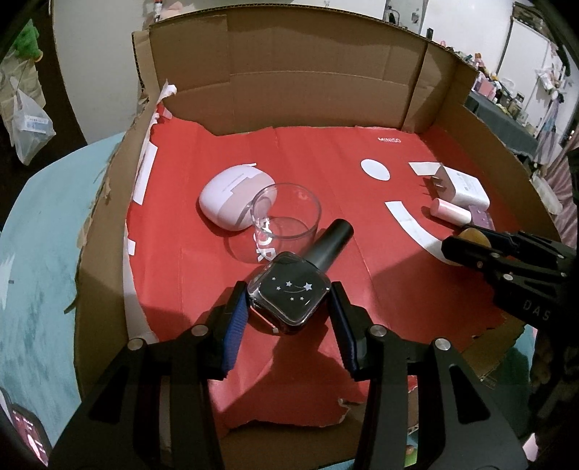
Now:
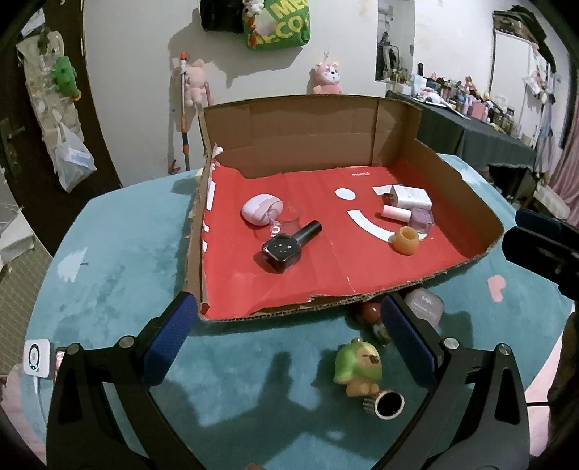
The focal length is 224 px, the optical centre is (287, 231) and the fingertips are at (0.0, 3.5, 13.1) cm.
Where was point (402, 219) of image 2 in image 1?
[460, 224]
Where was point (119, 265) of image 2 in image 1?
[39, 291]
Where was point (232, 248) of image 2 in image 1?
[182, 283]
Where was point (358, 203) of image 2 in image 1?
[397, 189]
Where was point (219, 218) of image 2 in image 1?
[157, 219]
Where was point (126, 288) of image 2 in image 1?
[48, 332]
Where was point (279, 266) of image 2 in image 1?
[289, 330]
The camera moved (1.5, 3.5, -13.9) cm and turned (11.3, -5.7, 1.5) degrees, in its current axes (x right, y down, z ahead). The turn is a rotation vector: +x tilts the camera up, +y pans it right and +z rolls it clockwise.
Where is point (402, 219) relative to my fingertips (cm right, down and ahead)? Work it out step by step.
Match in image 1: (460, 224)
Lens distortion: too large to triangulate
Depth by eye ~ 28.5 cm
Right of the camera ~ 16.2 cm
Down from the camera ~ -1.7 cm
From the fingertips = (right, down, depth) - fingertips = (16.2, -1.7, 28.5) - (0.0, 3.5, 13.1) = (16.2, -5.2, 15.4) cm
Between the fingers? no
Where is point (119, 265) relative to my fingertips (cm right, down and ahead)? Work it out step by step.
Match in image 1: (39, 291)
Lens distortion: too large to triangulate
Depth by eye ~ 24.9 cm
Right of the camera ~ -23.9 cm
Down from the camera ~ 5.0 cm
From the fingertips = (right, down, depth) - fingertips = (-23.9, 5.0, 24.9) - (0.0, 3.5, 13.1) = (-23.9, 1.5, 11.8) cm
Between the fingers? no
